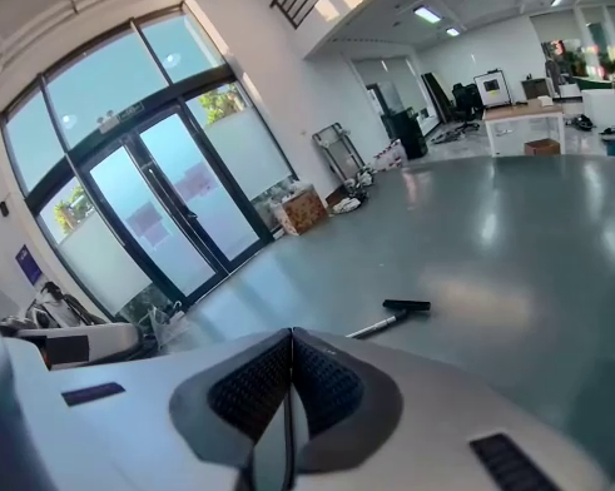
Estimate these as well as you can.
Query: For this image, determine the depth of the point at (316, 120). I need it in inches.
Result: 105.0 inches
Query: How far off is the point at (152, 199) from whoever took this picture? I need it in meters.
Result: 1.905 meters
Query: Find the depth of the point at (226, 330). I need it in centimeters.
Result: 157.6 centimeters
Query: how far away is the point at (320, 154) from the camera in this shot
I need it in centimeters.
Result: 280.5 centimeters
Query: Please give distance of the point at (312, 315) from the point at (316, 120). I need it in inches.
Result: 111.2 inches
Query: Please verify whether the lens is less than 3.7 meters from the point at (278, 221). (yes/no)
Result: yes
